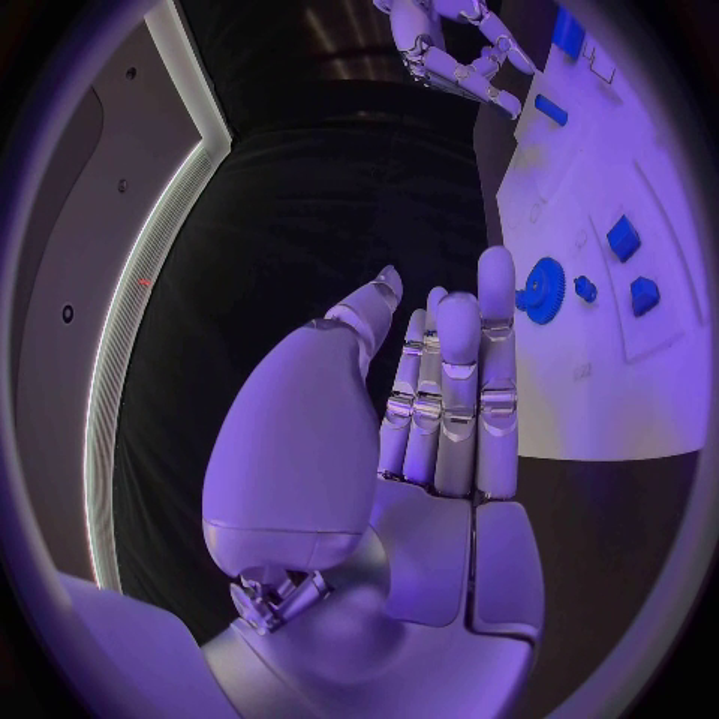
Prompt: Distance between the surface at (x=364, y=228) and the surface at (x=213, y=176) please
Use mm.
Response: The surface at (x=364, y=228) and the surface at (x=213, y=176) are 1453 mm apart.

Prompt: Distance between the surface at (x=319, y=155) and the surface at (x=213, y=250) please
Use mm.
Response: The surface at (x=319, y=155) and the surface at (x=213, y=250) are 744 mm apart.

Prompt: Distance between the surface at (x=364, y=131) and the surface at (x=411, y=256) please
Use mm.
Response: The surface at (x=364, y=131) and the surface at (x=411, y=256) are 916 mm apart.

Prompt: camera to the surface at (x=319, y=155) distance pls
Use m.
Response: Relative to the camera, the surface at (x=319, y=155) sits at a depth of 0.952 m.

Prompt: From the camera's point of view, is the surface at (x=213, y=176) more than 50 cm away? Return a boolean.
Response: True

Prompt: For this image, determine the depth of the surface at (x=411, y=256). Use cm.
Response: The surface at (x=411, y=256) appears at a camera distance of 71.9 cm.

